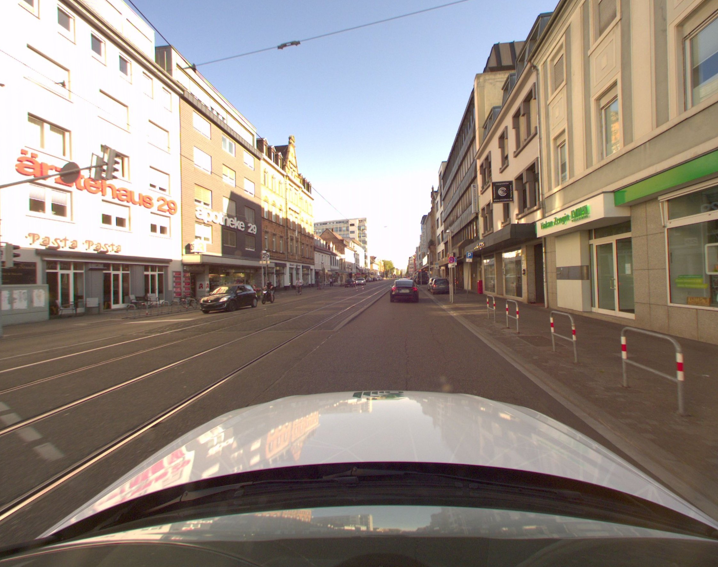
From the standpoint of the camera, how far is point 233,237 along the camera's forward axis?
103ft

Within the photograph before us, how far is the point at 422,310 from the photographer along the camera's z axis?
49.2 feet

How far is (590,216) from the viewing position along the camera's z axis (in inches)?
345

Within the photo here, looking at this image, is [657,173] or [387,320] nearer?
[657,173]

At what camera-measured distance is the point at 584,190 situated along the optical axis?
33.4 feet

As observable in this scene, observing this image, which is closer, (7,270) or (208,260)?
(7,270)

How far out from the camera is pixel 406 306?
17.3 meters

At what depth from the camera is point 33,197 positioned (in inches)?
597

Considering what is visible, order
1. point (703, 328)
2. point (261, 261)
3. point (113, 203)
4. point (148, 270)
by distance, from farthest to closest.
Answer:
point (261, 261)
point (148, 270)
point (113, 203)
point (703, 328)

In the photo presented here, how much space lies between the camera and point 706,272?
20.9 ft

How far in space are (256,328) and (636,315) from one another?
1102 cm

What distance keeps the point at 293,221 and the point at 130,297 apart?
1158 inches

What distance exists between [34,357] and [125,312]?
12887 mm

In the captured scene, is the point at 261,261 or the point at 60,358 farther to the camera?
the point at 261,261

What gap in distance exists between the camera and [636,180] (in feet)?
25.5

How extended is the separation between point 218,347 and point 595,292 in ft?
39.1

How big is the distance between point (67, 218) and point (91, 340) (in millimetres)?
11284

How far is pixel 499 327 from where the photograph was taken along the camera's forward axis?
9174 millimetres

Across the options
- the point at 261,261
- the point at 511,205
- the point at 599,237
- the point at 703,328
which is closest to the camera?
the point at 703,328

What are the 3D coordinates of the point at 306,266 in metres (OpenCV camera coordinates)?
(-8.75, -2.88, 52.82)

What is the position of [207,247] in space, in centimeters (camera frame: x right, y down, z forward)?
(-1299, -309, 2730)

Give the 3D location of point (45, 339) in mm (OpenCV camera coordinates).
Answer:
(-9967, 1758, 10461)

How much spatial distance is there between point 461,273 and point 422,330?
2731 centimetres
